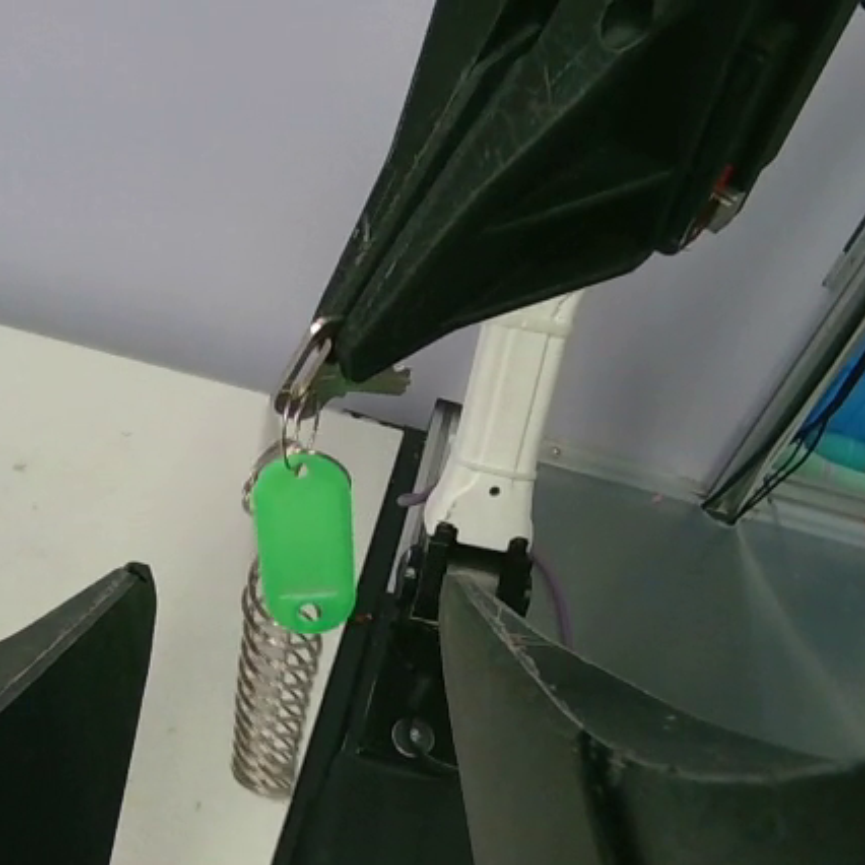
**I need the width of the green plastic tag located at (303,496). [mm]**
20 mm

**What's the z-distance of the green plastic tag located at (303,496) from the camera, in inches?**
6.7 in

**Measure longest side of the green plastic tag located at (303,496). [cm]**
3.9 cm

